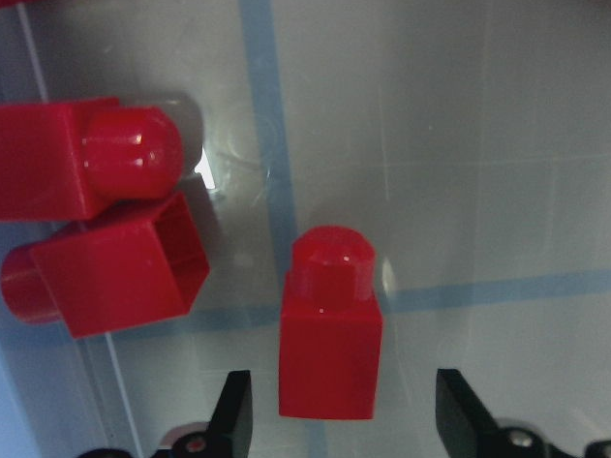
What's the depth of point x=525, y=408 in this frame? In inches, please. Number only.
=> 7
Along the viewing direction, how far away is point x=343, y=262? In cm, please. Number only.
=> 13
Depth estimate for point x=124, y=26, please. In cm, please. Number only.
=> 14
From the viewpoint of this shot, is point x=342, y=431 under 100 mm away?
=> Nope
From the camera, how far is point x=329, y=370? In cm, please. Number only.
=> 14
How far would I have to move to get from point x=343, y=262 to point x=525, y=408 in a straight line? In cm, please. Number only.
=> 12
